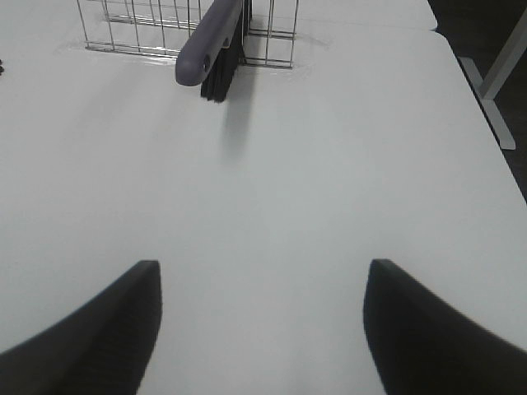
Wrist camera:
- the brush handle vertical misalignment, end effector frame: Up: 6.5 cm
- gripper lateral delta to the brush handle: Left: 4.4 cm
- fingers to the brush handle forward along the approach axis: 33.9 cm
